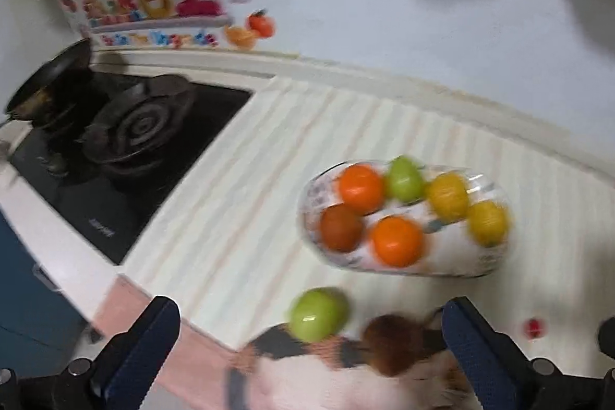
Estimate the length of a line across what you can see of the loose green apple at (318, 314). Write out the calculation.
True size ≈ 5.7 cm
Edge pixels: (308, 289), (328, 339)
Apparent size = sqrt((328 - 308)^2 + (339 - 289)^2) = 54 px
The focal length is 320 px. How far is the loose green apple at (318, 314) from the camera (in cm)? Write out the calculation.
Depth = focal length * true size / apparent size = 320 * 5.7 / 54 = 33.8 cm
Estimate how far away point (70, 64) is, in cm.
54.8
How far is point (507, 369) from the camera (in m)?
0.06
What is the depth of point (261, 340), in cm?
34.8
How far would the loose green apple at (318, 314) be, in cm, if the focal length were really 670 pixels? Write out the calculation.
Depth = focal length * true size / apparent size = 670 * 5.7 / 54 = 70.7 cm
